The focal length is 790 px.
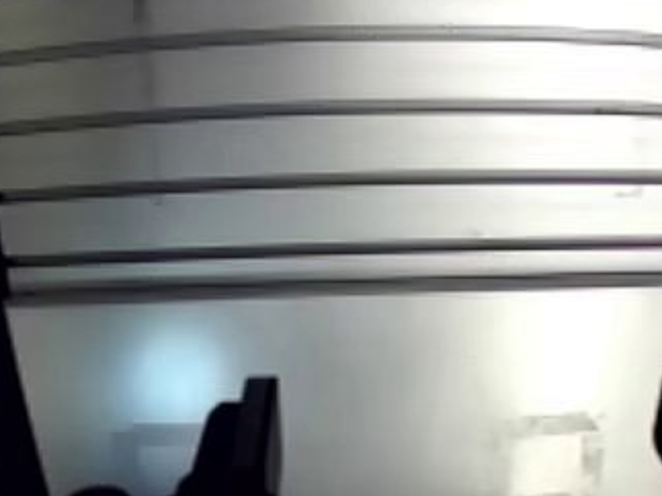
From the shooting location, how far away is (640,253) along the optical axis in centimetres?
55.8

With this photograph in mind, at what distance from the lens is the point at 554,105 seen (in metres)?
0.525

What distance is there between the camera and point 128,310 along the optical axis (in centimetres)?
55.6

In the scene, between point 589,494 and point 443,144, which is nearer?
point 443,144

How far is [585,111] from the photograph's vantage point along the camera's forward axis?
1.719 feet

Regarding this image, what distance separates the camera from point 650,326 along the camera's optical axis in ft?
1.867

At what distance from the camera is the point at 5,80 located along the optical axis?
1.666ft

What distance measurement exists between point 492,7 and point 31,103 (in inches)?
12.58

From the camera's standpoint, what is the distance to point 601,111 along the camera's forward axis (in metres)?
0.525

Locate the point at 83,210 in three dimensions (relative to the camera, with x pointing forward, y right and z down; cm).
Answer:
(54.1, -17.6, -2.8)

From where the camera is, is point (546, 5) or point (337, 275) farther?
point (337, 275)

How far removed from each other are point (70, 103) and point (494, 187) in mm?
299

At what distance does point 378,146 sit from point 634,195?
0.625 ft

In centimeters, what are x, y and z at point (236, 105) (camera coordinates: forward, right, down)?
(52.2, -6.3, -9.6)

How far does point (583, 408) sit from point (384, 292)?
191 millimetres

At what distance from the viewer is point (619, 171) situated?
53.7cm

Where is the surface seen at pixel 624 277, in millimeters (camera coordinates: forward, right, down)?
(562, 219, 20)

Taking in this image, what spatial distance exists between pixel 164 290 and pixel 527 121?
0.927ft

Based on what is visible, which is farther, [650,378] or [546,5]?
[650,378]

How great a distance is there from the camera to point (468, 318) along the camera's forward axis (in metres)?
0.565

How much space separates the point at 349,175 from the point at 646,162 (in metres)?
0.215
